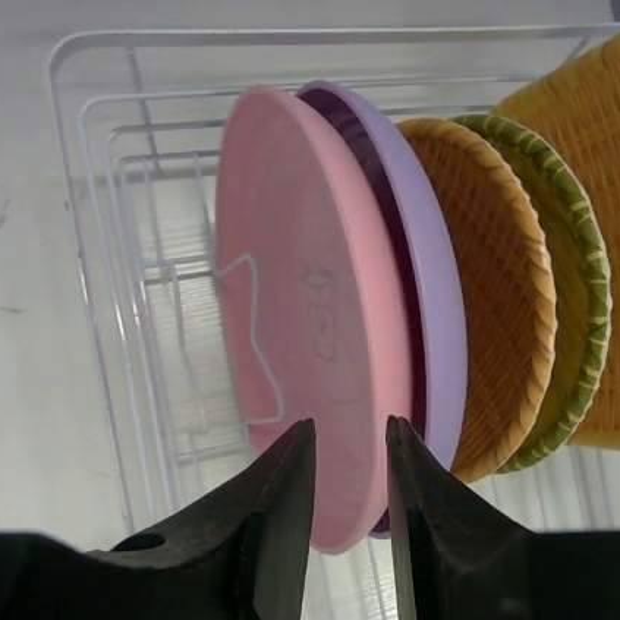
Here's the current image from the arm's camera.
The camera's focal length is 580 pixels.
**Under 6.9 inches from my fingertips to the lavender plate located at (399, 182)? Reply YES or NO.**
YES

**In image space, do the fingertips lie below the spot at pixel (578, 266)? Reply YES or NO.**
YES

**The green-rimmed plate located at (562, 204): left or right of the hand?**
right

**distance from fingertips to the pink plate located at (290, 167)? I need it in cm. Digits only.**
11.4

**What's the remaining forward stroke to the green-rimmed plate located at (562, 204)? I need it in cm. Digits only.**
11.3

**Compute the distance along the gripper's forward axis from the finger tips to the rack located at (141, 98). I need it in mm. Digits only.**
269

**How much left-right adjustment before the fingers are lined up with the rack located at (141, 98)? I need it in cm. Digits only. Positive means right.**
-13.5

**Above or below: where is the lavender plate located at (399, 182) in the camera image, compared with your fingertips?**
above

